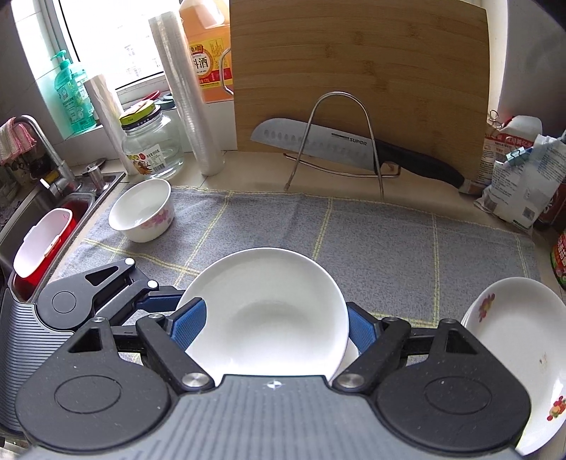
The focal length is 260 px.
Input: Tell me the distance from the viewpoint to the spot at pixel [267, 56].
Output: 28.8cm
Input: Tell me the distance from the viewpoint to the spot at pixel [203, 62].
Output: 36.5cm
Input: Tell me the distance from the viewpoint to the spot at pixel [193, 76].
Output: 32.5cm
